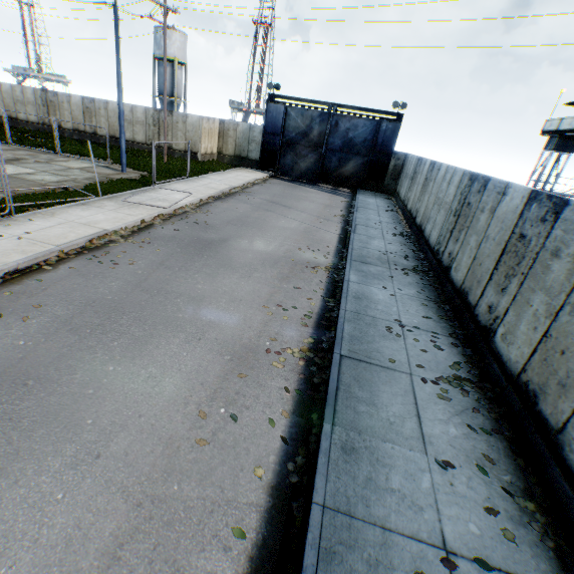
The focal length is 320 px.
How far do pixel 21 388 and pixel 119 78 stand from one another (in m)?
17.7

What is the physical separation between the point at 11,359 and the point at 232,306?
415 cm

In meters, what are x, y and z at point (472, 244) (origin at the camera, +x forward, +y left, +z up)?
(8.82, -4.93, 1.15)

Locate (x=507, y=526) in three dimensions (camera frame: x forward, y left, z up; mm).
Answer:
(3965, -2590, -2825)

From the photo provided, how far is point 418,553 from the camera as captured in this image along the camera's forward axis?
3.51 metres

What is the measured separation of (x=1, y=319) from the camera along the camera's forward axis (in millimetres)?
5793

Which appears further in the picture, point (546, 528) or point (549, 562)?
point (546, 528)

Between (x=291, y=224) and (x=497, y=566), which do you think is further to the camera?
(x=291, y=224)

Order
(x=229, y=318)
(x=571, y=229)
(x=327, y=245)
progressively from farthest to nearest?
(x=327, y=245)
(x=229, y=318)
(x=571, y=229)

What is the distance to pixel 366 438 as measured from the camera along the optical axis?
4.71 meters

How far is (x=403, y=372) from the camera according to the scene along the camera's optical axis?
6.22 meters

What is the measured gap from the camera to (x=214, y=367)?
18.7 feet

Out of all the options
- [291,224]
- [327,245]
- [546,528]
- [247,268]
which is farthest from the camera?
[291,224]

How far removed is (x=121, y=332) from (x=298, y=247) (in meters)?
7.56

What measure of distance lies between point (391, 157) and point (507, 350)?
24005 millimetres

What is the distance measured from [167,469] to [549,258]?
6.67 m

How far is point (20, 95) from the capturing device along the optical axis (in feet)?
90.4

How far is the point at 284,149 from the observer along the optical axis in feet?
92.0

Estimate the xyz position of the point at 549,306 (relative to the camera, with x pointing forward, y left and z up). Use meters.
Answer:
(5.28, -4.13, -0.31)

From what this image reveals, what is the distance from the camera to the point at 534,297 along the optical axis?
5.70m

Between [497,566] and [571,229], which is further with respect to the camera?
[571,229]

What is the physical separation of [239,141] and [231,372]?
27.3 m

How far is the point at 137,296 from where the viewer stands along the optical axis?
24.0ft
